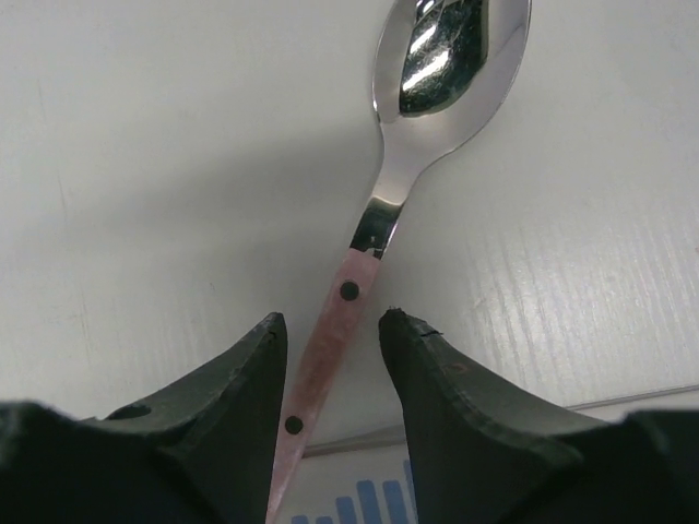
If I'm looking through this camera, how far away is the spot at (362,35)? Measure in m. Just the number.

0.156

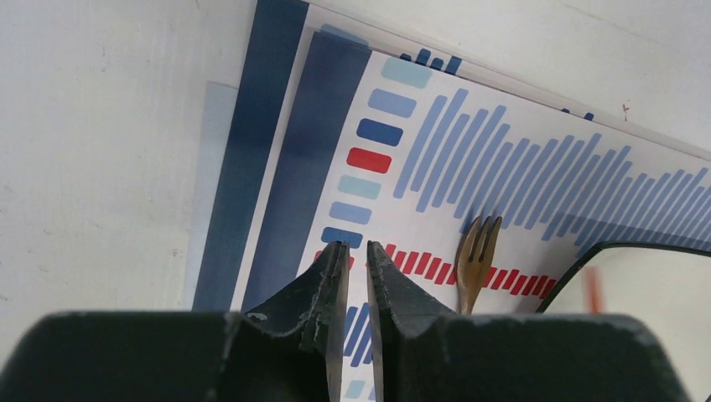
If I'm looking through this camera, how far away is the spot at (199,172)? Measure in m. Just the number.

0.187

